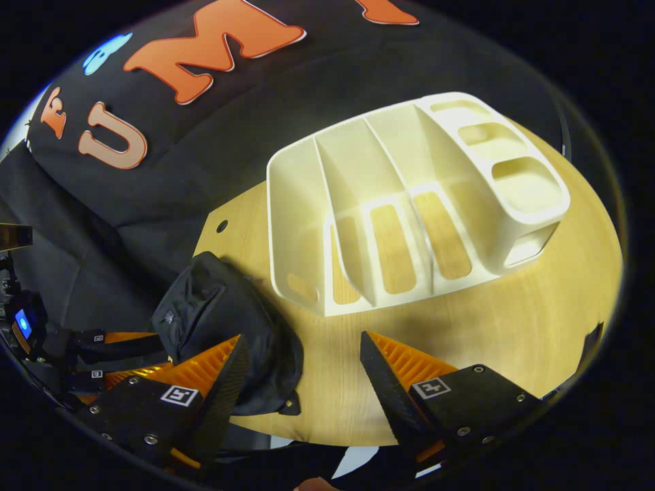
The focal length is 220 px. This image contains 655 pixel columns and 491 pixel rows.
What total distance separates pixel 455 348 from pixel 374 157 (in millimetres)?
319

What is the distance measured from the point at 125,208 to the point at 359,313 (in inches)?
39.56

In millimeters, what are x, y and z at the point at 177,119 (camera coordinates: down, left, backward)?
(-372, 359, -362)

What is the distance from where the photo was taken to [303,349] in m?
0.291

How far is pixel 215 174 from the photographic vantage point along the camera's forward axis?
1.951 ft

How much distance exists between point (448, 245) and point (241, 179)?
2.057 feet

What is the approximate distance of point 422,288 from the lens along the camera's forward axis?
26.1 centimetres

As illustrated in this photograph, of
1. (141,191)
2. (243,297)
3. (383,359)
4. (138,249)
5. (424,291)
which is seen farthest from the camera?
(138,249)

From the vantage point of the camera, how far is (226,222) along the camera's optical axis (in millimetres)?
648

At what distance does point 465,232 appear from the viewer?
272 mm

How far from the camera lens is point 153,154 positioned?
44.1 cm

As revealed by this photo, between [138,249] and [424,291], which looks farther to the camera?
[138,249]

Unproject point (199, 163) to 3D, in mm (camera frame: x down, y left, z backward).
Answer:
(-290, 376, -533)

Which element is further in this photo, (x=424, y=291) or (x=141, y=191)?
(x=141, y=191)

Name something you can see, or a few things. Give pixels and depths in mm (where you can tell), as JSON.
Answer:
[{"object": "schoolbag", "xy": [226, 321]}, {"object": "bookshelf", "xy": [404, 204], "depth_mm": 358}, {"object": "table", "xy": [505, 321]}]

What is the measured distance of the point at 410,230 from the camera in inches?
12.76

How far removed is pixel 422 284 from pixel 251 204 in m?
0.549

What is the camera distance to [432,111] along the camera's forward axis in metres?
0.211
